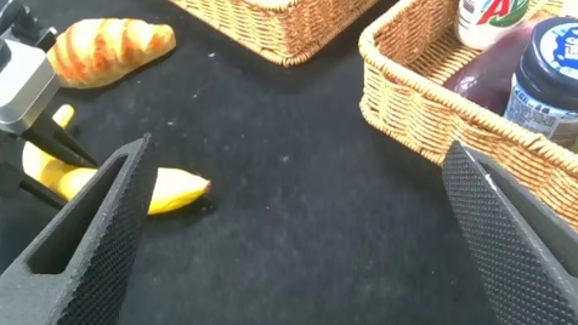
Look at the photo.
Which sits closer to the camera, the spot at pixel column 301, row 314 or the spot at pixel column 88, row 102, in this frame?
[a] the spot at pixel column 301, row 314 [b] the spot at pixel column 88, row 102
Answer: a
Estimate how far the spot at pixel column 310, row 321 lies from the spot at pixel column 88, row 102 in the physical scene.
[a] 31 centimetres [b] 65 centimetres [c] 7 centimetres [d] 15 centimetres
Answer: a
farther from camera: the spot at pixel column 310, row 321 or the spot at pixel column 285, row 66?
[a] the spot at pixel column 285, row 66 [b] the spot at pixel column 310, row 321
Answer: a
Which object has the greater depth, the spot at pixel column 477, row 303 or the spot at pixel column 290, row 257?
[a] the spot at pixel column 290, row 257 [b] the spot at pixel column 477, row 303
Answer: a
What depth would a depth sensor at the camera report for the spot at pixel column 261, row 70?
[a] 15 centimetres [b] 38 centimetres [c] 10 centimetres [d] 24 centimetres
Answer: b
